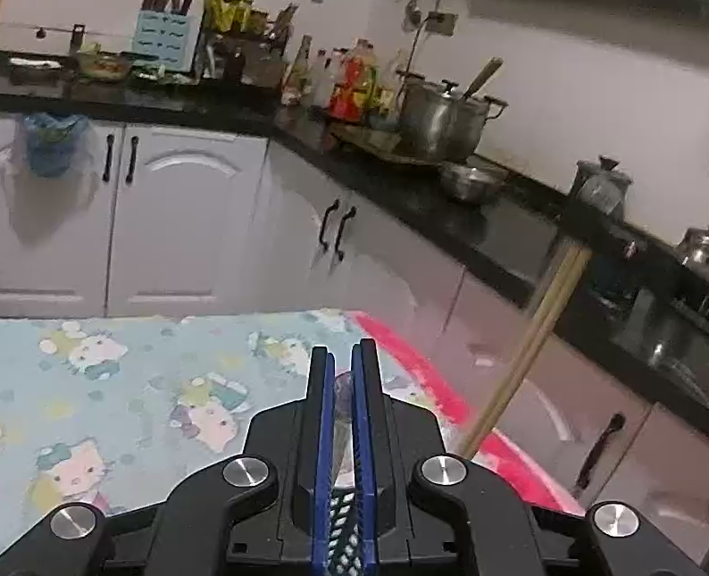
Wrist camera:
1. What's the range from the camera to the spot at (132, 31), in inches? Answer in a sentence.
The range from the camera to the spot at (132, 31) is 63.5 in.
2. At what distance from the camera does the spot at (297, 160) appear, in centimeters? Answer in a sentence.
From the viewpoint of this photo, the spot at (297, 160) is 137.7 cm away.
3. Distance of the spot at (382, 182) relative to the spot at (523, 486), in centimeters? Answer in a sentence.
The direct distance between the spot at (523, 486) and the spot at (382, 182) works out to 68.2 cm.
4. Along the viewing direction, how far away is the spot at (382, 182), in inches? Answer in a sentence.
The distance from the camera to the spot at (382, 182) is 43.3 in.
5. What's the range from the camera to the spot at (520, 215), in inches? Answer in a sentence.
Looking through the camera, the spot at (520, 215) is about 45.9 in away.
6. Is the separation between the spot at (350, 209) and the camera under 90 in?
yes
